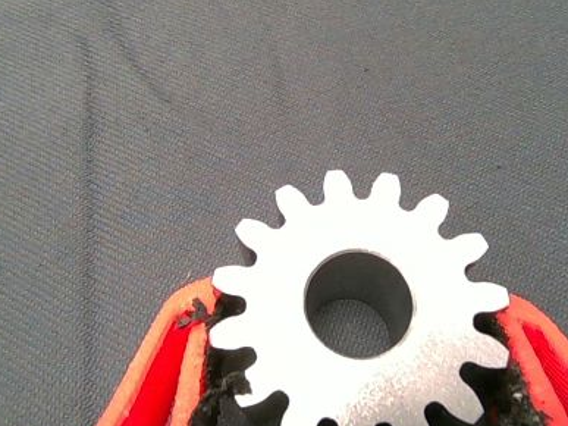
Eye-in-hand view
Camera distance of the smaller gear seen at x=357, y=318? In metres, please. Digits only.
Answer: 0.101
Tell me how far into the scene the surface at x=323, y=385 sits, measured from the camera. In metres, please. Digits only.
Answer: 0.075
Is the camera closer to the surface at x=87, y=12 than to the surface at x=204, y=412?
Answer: no
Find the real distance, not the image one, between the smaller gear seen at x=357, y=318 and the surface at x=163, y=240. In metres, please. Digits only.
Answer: 0.042
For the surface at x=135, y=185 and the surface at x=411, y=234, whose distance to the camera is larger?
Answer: surface at x=135, y=185
